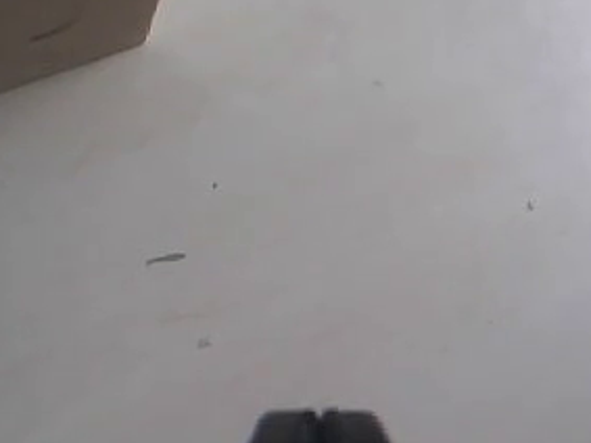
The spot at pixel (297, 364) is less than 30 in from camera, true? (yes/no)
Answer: Yes.
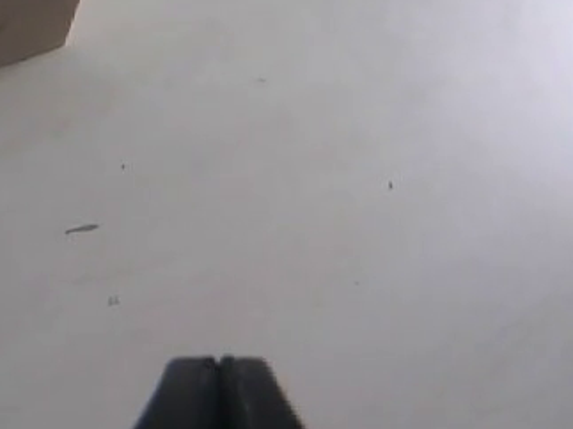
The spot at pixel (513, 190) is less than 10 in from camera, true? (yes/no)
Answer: No.
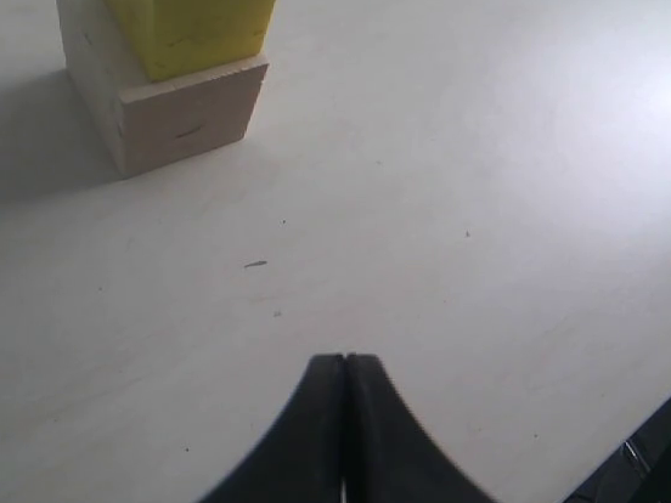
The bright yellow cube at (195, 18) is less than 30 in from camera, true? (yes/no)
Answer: Yes.
